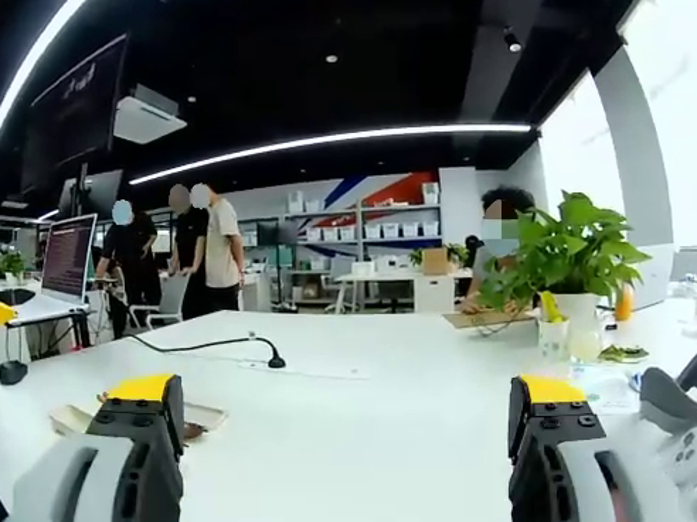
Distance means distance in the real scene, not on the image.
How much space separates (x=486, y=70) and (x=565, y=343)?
313.7cm

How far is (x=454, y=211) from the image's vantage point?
499.5 cm

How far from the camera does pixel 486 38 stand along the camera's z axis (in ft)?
6.404

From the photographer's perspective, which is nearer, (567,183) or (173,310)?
(173,310)

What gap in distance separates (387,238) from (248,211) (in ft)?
9.055

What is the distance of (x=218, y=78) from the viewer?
2.445 m

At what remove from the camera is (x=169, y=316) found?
1.924 meters

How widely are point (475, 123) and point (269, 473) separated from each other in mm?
4436

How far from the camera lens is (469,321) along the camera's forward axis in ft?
2.971

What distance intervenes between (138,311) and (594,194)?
4588 millimetres

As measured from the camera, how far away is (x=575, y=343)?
468 millimetres

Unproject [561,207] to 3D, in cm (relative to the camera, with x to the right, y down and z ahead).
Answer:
(51.0, -12.2, 57.3)

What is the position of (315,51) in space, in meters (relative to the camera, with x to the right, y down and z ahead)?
(-0.307, -1.930, 2.253)

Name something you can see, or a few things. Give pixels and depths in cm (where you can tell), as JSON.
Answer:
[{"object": "black cable", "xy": [201, 347]}, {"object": "tray", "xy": [206, 416], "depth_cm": 37.0}]

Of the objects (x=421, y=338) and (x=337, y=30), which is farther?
(x=337, y=30)

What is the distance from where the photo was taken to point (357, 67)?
2552 mm

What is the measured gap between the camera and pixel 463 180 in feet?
16.502

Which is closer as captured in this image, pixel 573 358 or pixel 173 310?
pixel 573 358
